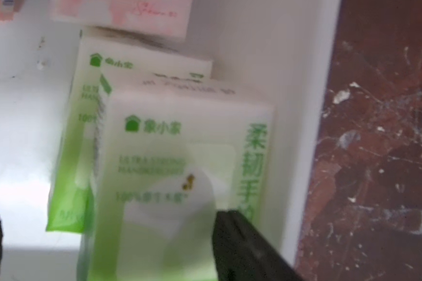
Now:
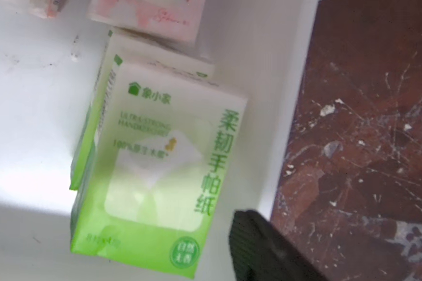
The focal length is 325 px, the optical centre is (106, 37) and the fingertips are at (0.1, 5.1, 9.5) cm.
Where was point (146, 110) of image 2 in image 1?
[152, 148]
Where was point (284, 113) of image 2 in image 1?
[310, 113]
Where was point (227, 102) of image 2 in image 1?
[250, 114]
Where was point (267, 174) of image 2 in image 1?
[293, 185]
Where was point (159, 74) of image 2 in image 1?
[161, 97]
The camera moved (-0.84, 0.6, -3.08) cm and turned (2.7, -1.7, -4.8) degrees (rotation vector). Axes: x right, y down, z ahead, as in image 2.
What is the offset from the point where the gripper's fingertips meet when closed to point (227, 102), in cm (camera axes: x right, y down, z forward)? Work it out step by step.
Match in image 1: (250, 114)
Lens distortion: small
With the camera's turn undone = (250, 114) rotated by (-2.7, 1.7, 4.8) degrees = (256, 144)
Disparity in y = 144 - 102 = 42 px
Pixels from centre = 144 - 37 = 107 px
Depth = (focal length * move down - pixels from centre * move ahead) / disparity = (325 * 0.6 - 107 * (-3.08)) / 42 = (195 - (-329.56)) / 42 = 524.56 / 42 = 12.5 cm
Right of the camera ~ 4.6 cm
Down from the camera ~ 2.3 cm
Offset = (right, down, depth) - fingertips = (4.6, 2.3, 12.5) - (0.1, 5.1, 9.5) = (4.5, -2.8, 3.0) cm
Would closing now pinch that exact spot? no
